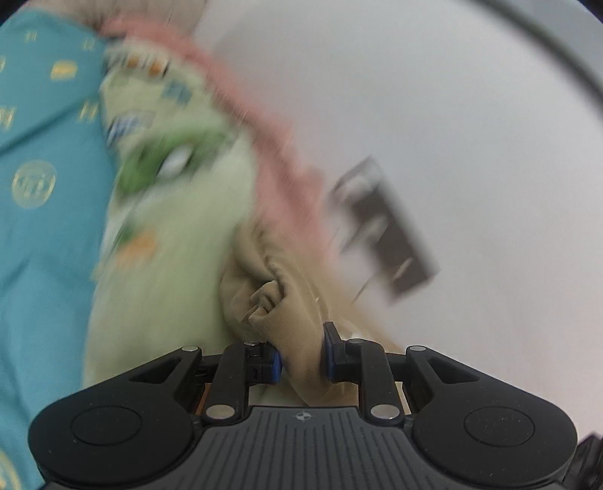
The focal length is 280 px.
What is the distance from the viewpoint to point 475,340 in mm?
374

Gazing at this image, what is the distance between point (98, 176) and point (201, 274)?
303mm

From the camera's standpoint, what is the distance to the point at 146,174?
32.4cm

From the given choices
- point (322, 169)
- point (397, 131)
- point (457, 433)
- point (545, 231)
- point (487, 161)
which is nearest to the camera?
point (457, 433)

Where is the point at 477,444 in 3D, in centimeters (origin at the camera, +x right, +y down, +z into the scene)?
(3.7, 3.9, 4.2)

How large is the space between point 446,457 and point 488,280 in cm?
41.8

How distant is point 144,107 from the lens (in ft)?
1.31

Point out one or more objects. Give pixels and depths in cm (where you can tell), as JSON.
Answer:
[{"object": "pale green printed cloth", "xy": [169, 212], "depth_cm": 25.6}, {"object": "pink blanket", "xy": [271, 151], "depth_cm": 42.0}, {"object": "tan garment", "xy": [279, 301]}, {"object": "teal patterned sheet", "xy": [45, 225]}]

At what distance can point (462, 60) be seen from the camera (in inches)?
15.00

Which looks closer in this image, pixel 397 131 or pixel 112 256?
pixel 112 256

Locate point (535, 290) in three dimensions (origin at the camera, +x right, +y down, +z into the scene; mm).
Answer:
(355, 41, 322)

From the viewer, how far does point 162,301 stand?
8.02 inches

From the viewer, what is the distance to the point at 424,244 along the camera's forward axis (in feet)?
1.43

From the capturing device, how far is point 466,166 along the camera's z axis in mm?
396

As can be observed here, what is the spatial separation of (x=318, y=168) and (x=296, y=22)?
0.56 m

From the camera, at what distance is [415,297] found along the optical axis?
43.9cm

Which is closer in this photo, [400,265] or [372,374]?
[372,374]

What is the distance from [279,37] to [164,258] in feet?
2.77
